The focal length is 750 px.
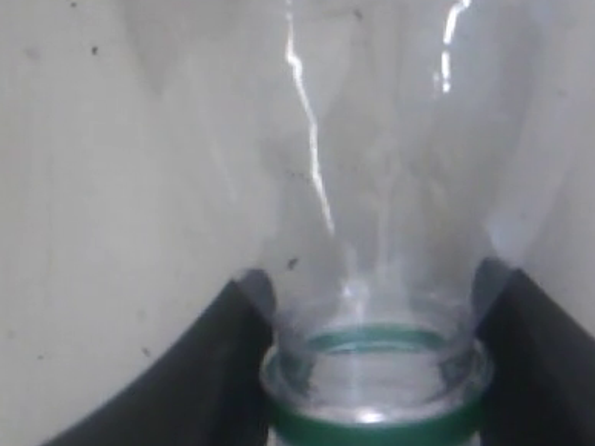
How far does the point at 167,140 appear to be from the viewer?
0.154m

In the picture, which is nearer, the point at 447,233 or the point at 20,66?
the point at 447,233

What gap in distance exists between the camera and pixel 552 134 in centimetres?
12.3

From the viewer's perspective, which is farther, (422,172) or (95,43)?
(95,43)

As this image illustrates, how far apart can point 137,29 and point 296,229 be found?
0.051 metres

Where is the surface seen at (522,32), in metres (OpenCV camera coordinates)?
(0.038, -0.032, 0.123)

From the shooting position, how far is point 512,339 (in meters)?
0.102

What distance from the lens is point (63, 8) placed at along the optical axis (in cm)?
15.7

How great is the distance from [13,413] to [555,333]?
0.133 metres

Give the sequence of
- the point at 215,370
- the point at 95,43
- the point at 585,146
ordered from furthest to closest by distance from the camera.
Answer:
the point at 95,43 → the point at 585,146 → the point at 215,370

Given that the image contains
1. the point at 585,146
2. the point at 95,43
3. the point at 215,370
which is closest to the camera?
the point at 215,370

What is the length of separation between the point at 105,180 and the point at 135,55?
27 mm

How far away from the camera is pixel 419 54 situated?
0.430 feet

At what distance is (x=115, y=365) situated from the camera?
6.65 inches

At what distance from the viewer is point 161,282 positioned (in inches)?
6.31

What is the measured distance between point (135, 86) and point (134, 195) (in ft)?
0.073

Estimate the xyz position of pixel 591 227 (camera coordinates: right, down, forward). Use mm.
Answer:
(49, 1, 123)

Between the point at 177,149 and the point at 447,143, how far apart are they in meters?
0.055

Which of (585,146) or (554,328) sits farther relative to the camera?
(585,146)

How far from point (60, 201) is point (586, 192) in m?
0.108

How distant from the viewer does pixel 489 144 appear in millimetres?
129

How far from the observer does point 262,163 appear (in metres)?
0.148

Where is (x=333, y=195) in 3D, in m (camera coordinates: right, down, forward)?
(0.007, -0.005, 0.142)
